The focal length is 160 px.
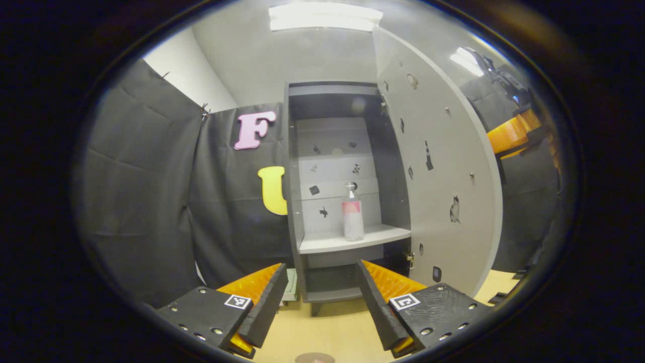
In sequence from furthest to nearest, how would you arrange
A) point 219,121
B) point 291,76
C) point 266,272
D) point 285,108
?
point 291,76, point 219,121, point 285,108, point 266,272

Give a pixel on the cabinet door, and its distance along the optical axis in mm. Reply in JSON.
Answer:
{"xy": [444, 182], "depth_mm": 304}

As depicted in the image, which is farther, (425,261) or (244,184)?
(244,184)

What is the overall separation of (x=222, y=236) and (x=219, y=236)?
1.9 centimetres

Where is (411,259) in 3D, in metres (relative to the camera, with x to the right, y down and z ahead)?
(0.305, 0.288, 0.424)

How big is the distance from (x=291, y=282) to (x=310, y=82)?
974 millimetres

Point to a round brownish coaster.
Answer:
[315, 358]

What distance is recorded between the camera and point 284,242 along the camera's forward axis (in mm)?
864

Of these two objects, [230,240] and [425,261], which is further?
[230,240]

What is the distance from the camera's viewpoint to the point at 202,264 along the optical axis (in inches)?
28.88

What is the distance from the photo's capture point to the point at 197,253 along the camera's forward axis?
0.74 m

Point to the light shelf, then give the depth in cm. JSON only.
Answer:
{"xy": [325, 242], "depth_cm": 52.6}

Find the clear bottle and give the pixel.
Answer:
[352, 212]

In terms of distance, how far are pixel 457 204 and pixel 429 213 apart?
112mm

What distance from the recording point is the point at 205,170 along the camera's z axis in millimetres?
904

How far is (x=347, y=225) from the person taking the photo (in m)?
0.50

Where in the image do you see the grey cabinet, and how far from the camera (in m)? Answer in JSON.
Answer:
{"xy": [347, 186], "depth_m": 0.528}

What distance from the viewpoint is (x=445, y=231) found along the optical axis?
292 millimetres

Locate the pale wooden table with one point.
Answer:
[338,328]

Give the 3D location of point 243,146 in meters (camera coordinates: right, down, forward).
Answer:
(-0.543, -0.297, 1.014)

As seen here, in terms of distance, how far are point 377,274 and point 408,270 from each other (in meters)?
0.50

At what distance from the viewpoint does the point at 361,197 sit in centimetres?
77.0

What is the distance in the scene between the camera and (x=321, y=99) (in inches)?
23.79
